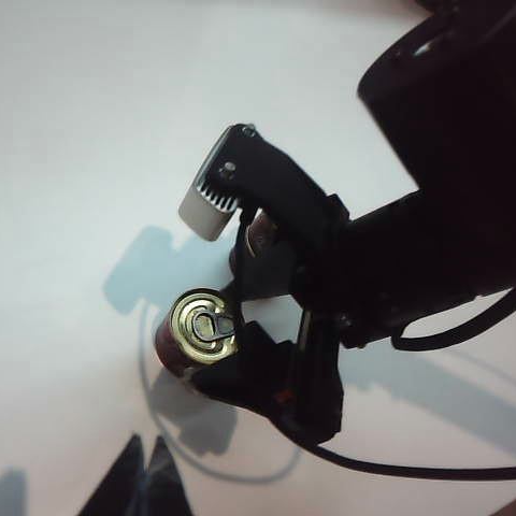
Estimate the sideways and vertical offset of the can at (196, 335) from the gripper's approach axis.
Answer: 0.9 cm right, 11.6 cm down
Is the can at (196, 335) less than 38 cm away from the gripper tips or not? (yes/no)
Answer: Yes
